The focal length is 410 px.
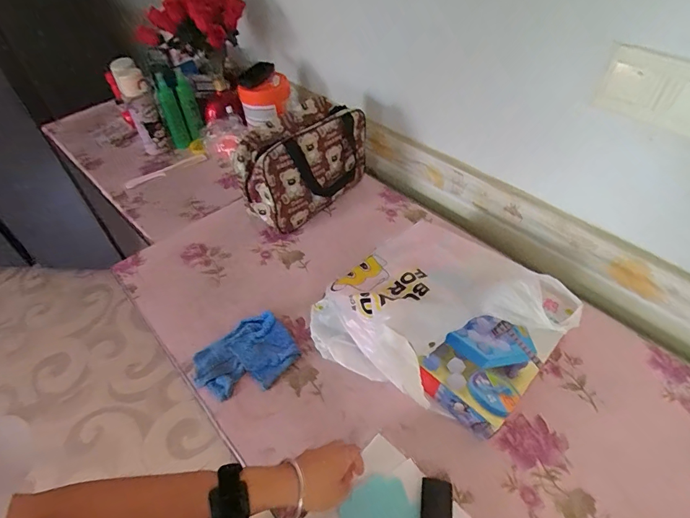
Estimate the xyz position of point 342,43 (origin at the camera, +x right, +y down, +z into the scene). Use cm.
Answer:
(-0.6, -62.7, 119.4)

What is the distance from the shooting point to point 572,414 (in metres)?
0.601

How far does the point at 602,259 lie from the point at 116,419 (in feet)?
5.124

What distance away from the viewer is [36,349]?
1.638 m

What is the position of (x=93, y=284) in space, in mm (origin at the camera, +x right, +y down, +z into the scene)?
(-1109, 111, 1816)

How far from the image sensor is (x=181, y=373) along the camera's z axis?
2.206 feet

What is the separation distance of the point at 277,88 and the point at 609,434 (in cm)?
94.8

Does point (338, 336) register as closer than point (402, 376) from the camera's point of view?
No

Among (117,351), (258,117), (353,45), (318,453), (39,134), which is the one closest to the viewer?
(318,453)

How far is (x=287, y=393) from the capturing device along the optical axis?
0.632 metres

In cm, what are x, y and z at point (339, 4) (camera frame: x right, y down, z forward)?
(-1.5, -66.7, 107.9)

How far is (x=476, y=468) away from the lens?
1.798 ft

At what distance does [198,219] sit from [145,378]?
0.906m

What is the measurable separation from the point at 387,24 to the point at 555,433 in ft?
3.696

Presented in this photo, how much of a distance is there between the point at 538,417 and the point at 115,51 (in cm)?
117.8

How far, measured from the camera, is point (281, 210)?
32.11 inches

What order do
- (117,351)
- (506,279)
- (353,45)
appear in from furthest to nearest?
(117,351) > (353,45) > (506,279)

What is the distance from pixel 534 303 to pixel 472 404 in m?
0.174

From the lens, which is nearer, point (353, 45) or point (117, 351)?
point (353, 45)

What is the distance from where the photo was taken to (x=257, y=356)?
2.211ft

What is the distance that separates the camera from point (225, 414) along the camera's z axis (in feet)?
2.032

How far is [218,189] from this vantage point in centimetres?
100.4

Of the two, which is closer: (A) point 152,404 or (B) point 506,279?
(B) point 506,279
